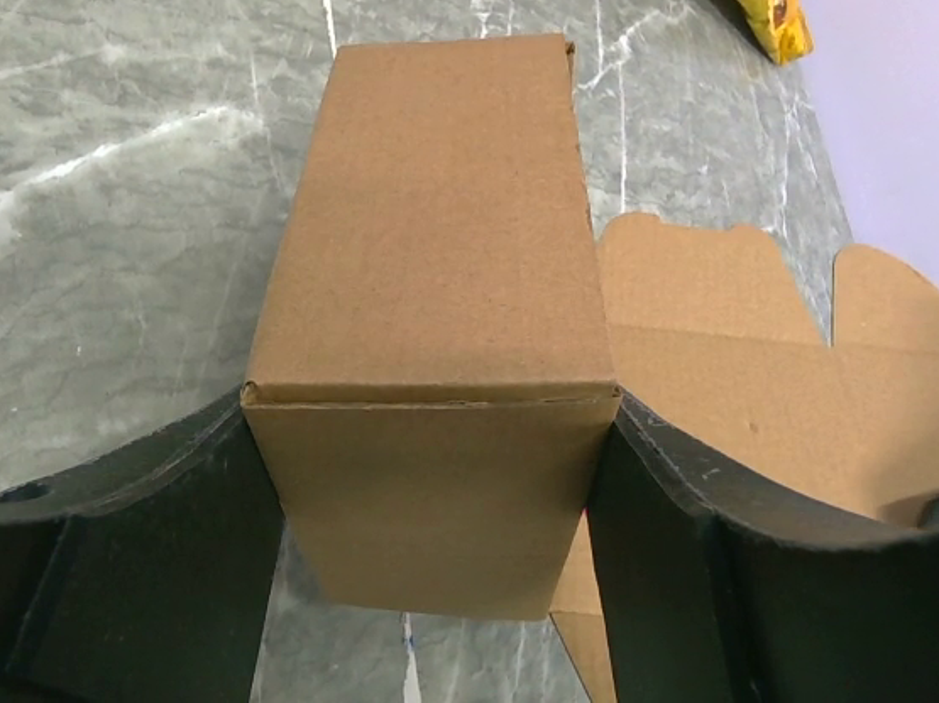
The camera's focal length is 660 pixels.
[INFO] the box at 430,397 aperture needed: 5.7 centimetres
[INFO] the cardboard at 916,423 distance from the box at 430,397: 19.7 centimetres
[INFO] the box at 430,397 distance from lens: 10.4 centimetres
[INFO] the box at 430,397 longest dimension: 14.8 centimetres
